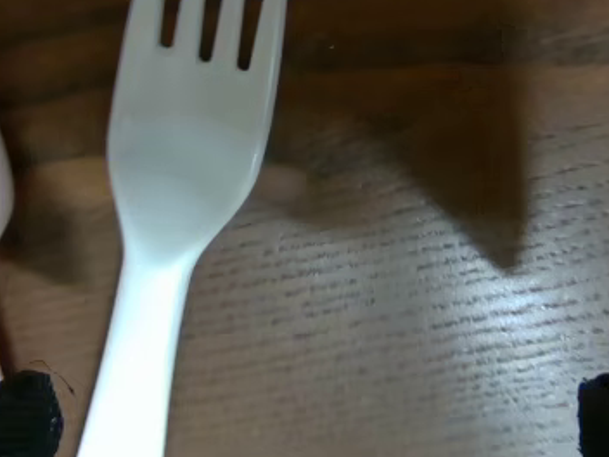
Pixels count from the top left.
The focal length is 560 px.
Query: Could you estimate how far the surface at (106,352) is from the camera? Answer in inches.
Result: 4.8
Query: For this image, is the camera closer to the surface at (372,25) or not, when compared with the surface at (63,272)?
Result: yes
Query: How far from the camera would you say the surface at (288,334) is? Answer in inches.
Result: 4.8
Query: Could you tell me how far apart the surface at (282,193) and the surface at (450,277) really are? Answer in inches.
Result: 1.5
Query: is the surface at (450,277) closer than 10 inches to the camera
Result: yes
